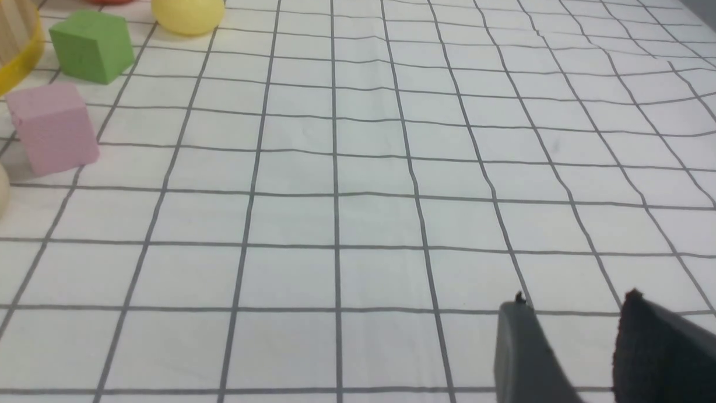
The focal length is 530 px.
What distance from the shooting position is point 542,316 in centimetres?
26.8

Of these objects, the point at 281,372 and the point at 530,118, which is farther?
the point at 530,118

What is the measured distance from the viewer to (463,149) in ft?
1.204

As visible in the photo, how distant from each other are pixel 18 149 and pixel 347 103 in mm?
214

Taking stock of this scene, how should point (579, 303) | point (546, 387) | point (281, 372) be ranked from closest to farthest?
point (546, 387) → point (281, 372) → point (579, 303)

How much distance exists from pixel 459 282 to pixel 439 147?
118 mm

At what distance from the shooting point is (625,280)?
0.292 meters

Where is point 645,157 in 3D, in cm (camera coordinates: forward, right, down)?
(38.0, 20.7, -3.2)

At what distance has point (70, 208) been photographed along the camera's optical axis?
0.298m

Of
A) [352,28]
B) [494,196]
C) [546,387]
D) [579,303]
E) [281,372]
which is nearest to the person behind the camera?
[546,387]

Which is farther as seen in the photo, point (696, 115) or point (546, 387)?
point (696, 115)

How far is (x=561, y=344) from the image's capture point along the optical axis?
25.8cm

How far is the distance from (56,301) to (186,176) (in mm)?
102

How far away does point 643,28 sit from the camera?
0.544 metres

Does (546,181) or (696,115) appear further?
(696,115)

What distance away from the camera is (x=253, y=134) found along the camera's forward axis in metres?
0.360

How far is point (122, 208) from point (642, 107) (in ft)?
1.297

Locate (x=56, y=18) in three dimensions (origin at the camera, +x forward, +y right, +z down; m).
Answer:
(0.456, -0.254, -0.154)

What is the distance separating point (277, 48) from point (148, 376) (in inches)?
11.74

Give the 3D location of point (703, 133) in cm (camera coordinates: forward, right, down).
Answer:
(40.9, 26.9, -5.3)

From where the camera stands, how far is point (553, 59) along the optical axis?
0.475 meters

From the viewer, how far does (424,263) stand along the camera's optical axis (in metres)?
0.288

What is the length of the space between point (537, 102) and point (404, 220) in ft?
0.598
